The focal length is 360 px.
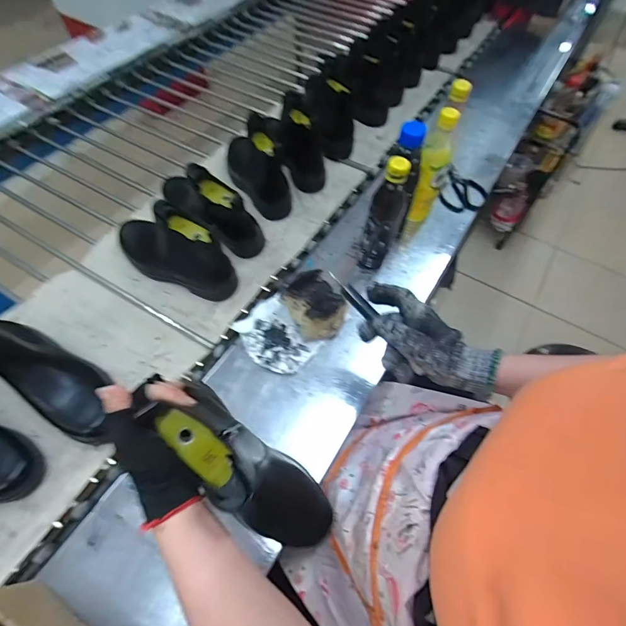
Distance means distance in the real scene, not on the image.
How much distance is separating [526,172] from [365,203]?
41.27 inches

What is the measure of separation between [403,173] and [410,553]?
45.7 cm

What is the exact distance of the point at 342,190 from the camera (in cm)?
83.2

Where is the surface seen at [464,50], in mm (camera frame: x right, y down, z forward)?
(509, -881, 1207)

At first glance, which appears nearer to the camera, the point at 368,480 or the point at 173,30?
the point at 368,480

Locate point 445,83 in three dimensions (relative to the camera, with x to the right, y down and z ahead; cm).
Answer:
(40.5, -70.1, 109.8)

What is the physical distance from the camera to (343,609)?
0.405 meters

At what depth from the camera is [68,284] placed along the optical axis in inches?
26.80

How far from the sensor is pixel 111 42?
1095mm

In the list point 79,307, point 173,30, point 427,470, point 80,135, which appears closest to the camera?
point 427,470

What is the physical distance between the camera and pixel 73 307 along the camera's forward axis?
25.76 inches

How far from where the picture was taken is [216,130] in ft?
3.065

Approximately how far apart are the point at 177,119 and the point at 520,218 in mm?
1406

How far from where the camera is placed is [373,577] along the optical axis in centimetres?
34.0

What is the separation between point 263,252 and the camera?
733 mm

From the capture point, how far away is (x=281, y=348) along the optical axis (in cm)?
58.7

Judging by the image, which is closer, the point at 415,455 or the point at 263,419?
the point at 415,455

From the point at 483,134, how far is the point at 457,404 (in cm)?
74.5

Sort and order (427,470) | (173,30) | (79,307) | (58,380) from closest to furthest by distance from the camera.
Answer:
(427,470) → (58,380) → (79,307) → (173,30)

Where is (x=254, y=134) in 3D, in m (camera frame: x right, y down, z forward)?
(-0.112, -0.345, 0.694)

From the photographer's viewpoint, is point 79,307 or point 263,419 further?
point 79,307

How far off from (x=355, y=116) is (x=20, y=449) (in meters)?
1.013

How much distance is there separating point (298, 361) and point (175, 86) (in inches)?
36.86
